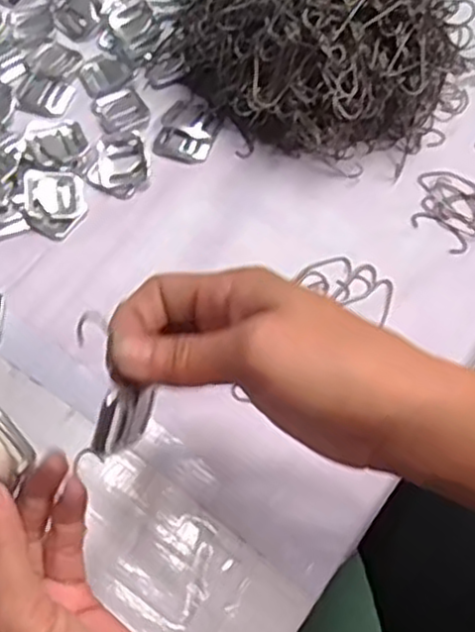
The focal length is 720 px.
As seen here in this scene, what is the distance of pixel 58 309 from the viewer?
407mm

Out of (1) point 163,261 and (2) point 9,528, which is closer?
(2) point 9,528

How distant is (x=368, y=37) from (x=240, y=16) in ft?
0.246

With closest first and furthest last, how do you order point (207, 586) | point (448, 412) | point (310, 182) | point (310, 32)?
point (448, 412)
point (207, 586)
point (310, 32)
point (310, 182)

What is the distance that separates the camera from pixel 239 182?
45.5 centimetres

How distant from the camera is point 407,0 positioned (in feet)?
1.412

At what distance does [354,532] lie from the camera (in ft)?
1.206

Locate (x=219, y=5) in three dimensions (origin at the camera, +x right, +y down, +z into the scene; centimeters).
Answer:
(-1.1, -18.5, 44.1)

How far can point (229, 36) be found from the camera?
43.5cm

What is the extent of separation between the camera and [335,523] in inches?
14.54

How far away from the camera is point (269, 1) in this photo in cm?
41.9

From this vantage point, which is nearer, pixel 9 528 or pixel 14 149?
pixel 9 528

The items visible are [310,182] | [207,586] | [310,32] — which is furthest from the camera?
[310,182]

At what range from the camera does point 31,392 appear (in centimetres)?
39.0

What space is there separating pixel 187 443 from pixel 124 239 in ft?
0.425

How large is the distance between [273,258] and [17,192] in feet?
0.519

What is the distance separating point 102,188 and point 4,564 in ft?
0.846

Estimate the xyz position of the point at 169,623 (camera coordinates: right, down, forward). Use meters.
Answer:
(-0.033, 0.149, 0.342)

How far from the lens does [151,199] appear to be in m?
0.443

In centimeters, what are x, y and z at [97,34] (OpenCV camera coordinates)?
(-9.5, -19.1, 49.8)

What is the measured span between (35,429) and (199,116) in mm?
223

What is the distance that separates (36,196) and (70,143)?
4.4cm

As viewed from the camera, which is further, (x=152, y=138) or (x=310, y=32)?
(x=152, y=138)
